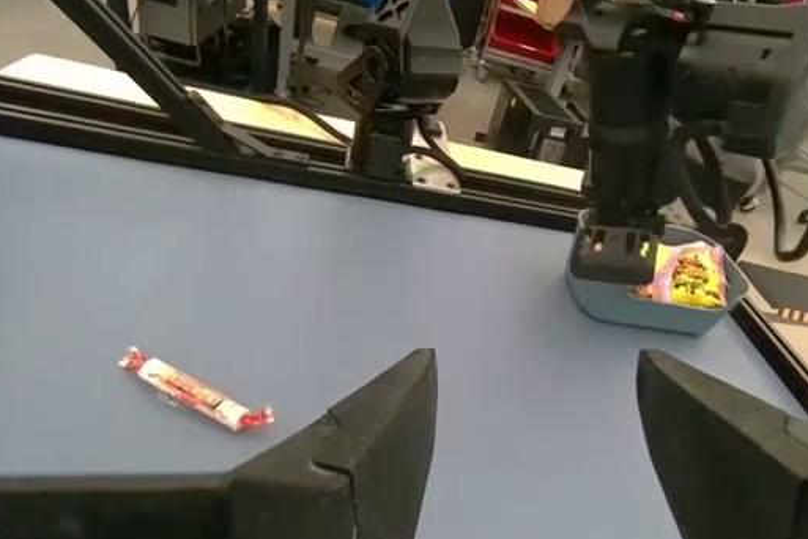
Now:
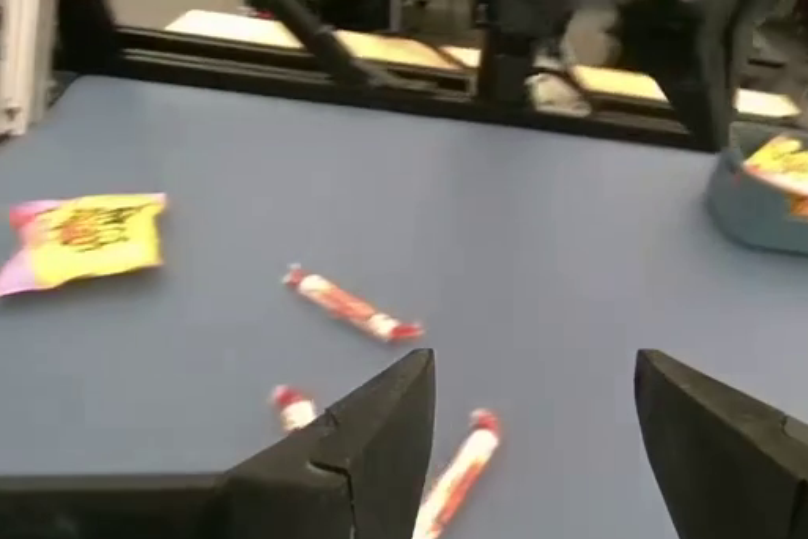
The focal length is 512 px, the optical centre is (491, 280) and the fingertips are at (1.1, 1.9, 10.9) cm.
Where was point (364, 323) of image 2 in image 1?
[210, 411]
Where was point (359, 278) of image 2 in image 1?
[208, 360]
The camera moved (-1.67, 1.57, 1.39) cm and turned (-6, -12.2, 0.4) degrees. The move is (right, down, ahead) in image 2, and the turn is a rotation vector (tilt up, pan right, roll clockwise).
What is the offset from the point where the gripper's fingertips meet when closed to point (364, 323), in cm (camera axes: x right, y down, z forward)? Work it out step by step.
In image 1: (210, 411)
Lens distortion: small
Without the rotation = (210, 411) rotated by (6, 12.2, -0.4) degrees = (343, 348)
Disparity in y = 348 − 323 = 25 px
Pixels from centre = 348 − 280 = 68 px
Depth = (focal length × move down − pixels from centre × move ahead) / disparity = (512 × 1.57 − 68 × 1.39) / 25 = (803.84 − 94.52) / 25 = 709.32 / 25 = 28.4 cm
Right of the camera = (x − centre x) × depth / focal length = (364 − 491) × 28.4 / 512 = -7.0 cm
Down from the camera = (y − centre y) × depth / focal length = (323 − 280) × 28.4 / 512 = 2.4 cm
From the fingertips = (right, down, depth) − fingertips = (-7.0, 2.4, 28.4) − (1.1, 1.9, 10.9) = (-8.1, 0.5, 17.5) cm
Is that point where the fingertips would close? no
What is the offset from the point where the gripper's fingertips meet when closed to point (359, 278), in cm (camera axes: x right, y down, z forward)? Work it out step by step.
In image 1: (208, 360)
Lens distortion: small
Without the rotation = (208, 360) rotated by (6, 12.2, -0.4) degrees = (340, 303)
Disparity in y = 303 − 278 = 25 px
Pixels from centre = 303 − 280 = 23 px
Depth = (focal length × move down − pixels from centre × move ahead) / disparity = (512 × 1.57 − 23 × 1.39) / 25 = (803.84 − 31.97) / 25 = 771.87 / 25 = 30.9 cm
Right of the camera = (x − centre x) × depth / focal length = (359 − 491) × 30.9 / 512 = -8.0 cm
Down from the camera = (y − centre y) × depth / focal length = (278 − 280) × 30.9 / 512 = -0.1 cm
From the fingertips = (right, down, depth) − fingertips = (-8.0, -0.1, 30.9) − (1.1, 1.9, 10.9) = (-9.1, -2.0, 20.0) cm
Is that point where the fingertips would close? no
